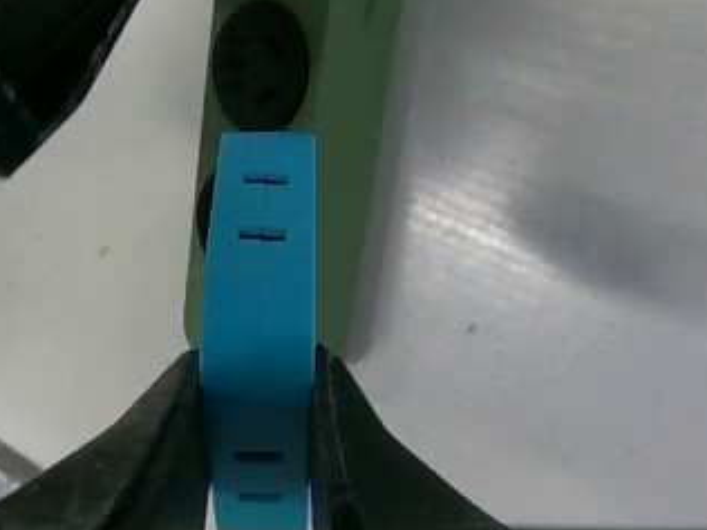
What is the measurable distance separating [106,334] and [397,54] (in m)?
0.163

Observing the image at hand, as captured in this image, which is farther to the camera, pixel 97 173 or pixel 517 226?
pixel 97 173

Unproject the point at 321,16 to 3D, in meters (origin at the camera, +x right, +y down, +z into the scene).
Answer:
(-0.009, -0.065, 0.229)

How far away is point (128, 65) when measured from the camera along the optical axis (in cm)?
30.4

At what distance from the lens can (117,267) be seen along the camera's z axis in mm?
327

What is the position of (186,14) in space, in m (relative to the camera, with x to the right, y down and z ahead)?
(-0.055, -0.083, 0.286)

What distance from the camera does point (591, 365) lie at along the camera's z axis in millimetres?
245

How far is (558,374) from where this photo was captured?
25.0cm

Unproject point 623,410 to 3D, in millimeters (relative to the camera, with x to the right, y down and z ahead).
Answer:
(73, 39, 243)

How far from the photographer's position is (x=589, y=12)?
225 millimetres

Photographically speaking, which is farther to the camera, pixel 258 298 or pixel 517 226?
pixel 517 226

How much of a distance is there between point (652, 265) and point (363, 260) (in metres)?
0.085

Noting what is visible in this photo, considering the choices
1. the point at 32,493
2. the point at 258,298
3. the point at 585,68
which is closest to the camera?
the point at 32,493

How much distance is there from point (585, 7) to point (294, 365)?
0.472ft

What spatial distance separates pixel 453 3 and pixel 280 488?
0.184 meters

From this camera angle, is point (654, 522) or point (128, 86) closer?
point (654, 522)

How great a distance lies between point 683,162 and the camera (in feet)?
0.729

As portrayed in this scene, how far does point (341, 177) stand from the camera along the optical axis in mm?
250

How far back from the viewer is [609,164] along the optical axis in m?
0.231

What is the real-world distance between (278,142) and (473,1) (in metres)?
0.113

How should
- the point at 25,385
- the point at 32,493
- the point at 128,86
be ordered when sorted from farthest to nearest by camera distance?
the point at 25,385
the point at 128,86
the point at 32,493

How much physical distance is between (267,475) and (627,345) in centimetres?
16.8

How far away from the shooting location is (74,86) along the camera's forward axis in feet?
0.536
